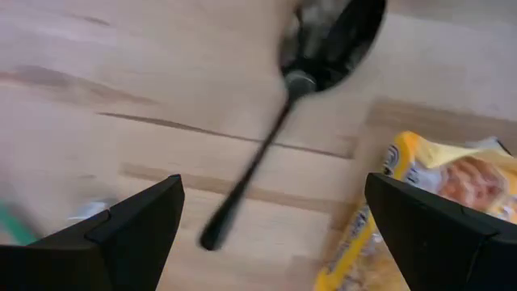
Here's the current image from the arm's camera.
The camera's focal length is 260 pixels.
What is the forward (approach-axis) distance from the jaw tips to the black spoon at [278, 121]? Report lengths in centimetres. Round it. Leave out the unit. 6
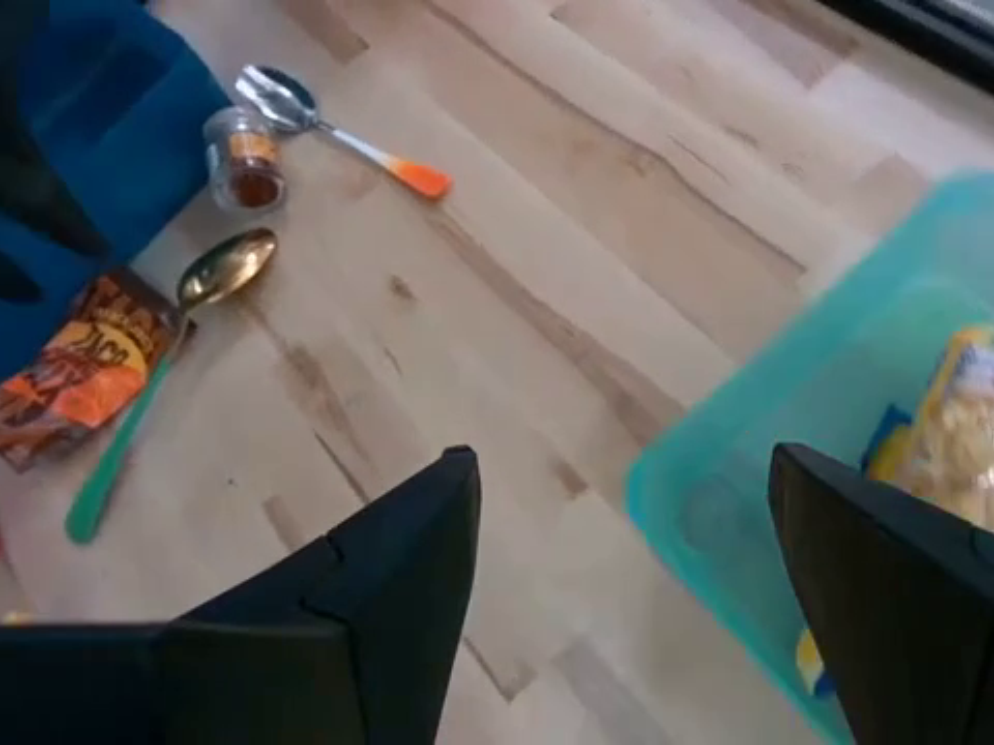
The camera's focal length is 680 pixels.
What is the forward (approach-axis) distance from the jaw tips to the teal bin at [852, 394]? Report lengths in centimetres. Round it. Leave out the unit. 17
